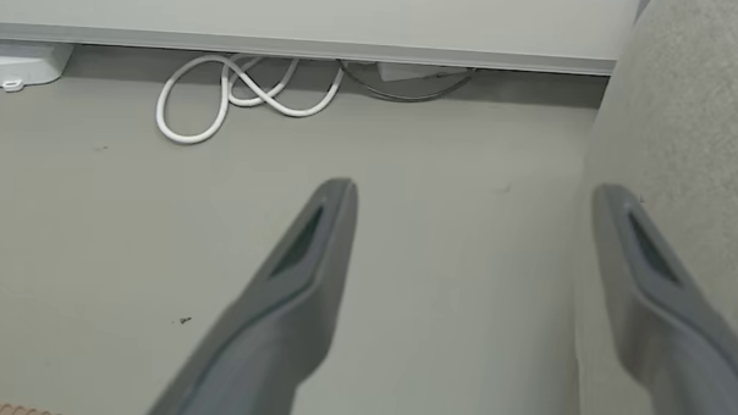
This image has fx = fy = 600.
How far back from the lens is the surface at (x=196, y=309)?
20.7 inches

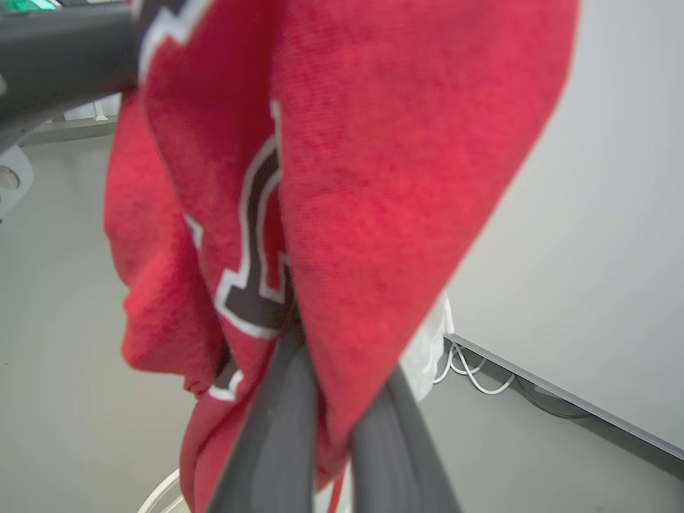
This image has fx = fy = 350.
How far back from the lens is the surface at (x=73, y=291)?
32.9 inches

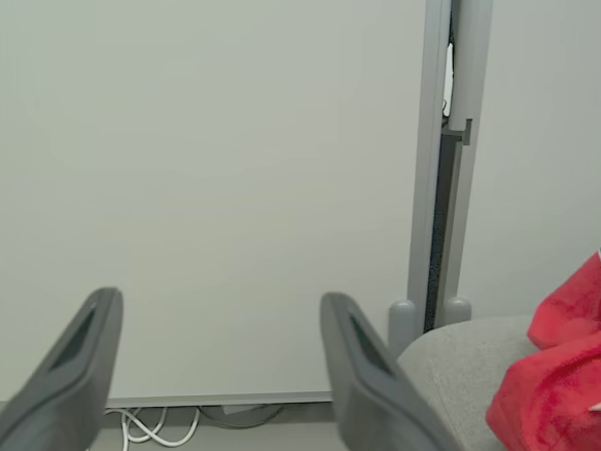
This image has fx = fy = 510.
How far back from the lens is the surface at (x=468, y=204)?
29.4 inches

